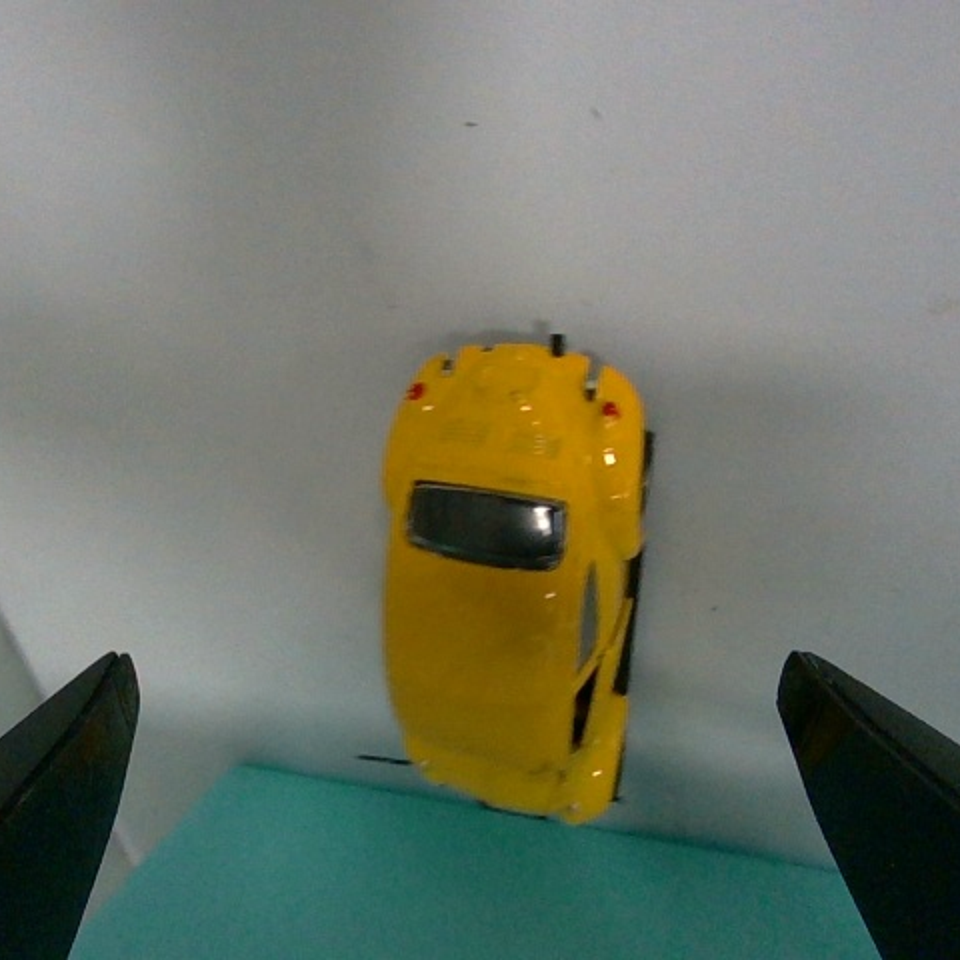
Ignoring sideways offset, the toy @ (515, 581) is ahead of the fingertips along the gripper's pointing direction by 25 mm.
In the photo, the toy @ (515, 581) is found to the right of the gripper.
